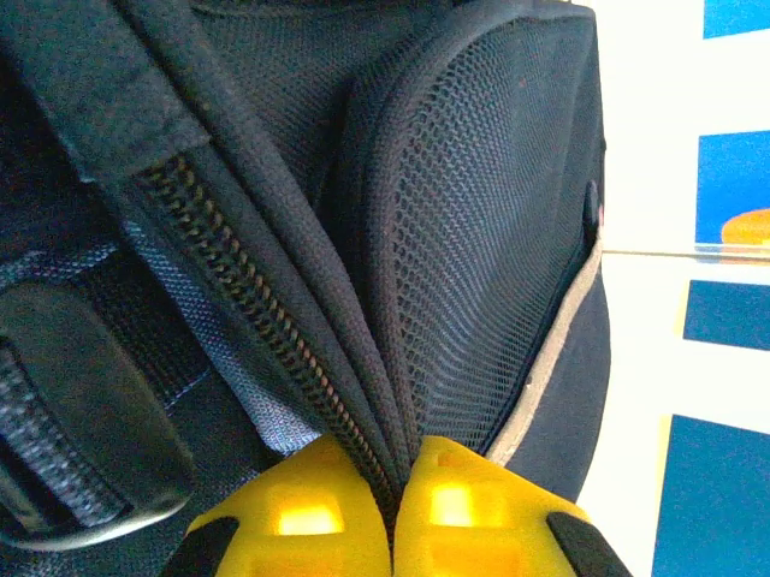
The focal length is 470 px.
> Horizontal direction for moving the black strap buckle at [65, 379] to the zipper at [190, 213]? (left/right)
right
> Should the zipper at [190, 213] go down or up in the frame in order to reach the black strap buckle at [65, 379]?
down
